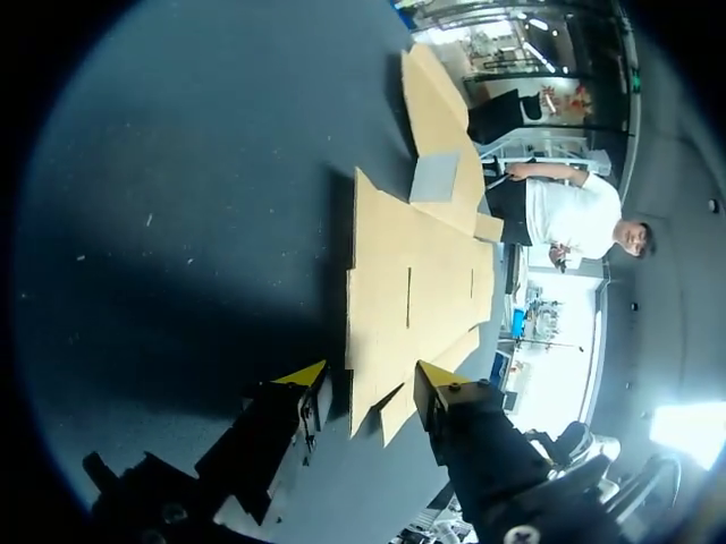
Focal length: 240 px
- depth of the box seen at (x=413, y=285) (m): 0.177
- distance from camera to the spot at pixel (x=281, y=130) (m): 0.083
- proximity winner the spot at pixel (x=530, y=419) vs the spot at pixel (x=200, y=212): spot at pixel (x=200, y=212)
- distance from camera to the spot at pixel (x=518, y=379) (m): 3.575
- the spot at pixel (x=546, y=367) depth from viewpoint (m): 3.370
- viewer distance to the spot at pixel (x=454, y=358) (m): 0.281
